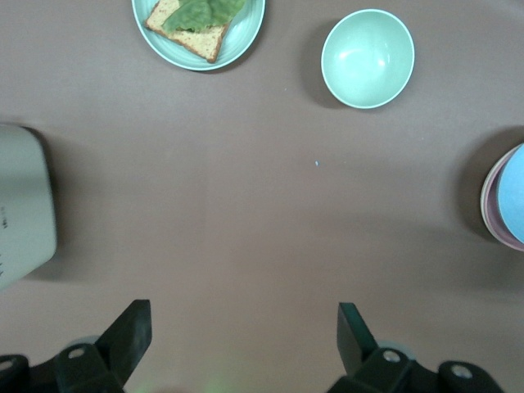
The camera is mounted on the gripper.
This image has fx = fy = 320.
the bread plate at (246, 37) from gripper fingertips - 45.0cm.
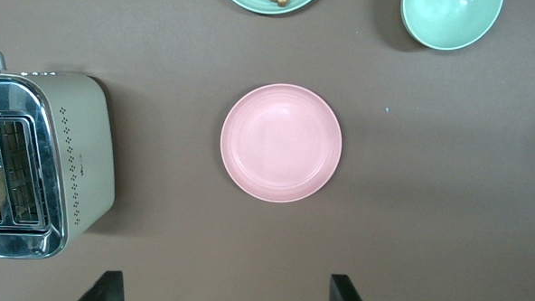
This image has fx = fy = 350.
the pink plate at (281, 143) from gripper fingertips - 44.8cm.
